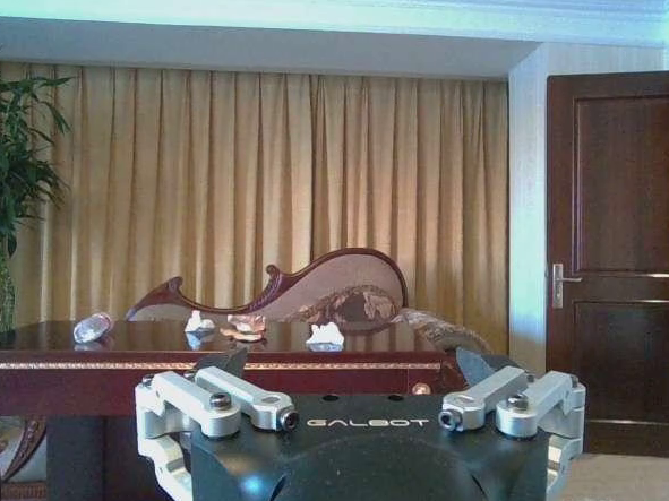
distance from camera to point 194,13? Tell me briefly.
Estimated at 237 cm.
Can you see whether point 362,191 or point 179,2 is farther from the camera? Tell me briefly.
Point 362,191 sits farther back.
Compute the depth of point 420,258 in camera coordinates. Tell me briefly.
328 cm, roughly.
Compute the depth of point 71,115 in camera coordinates. Tell me briefly.
Roughly 308 cm from the viewpoint.
How far is point 222,186 from where the picture was taken? Tell me briefly.
I'd estimate 316 cm.
What's the straight distance from point 197,292 over to point 194,13? Tell me briefly.
That's roughly 176 cm.
Can you tell how far point 197,292 is from the camera? Tell me briefly.
Point 197,292 sits about 312 cm away.
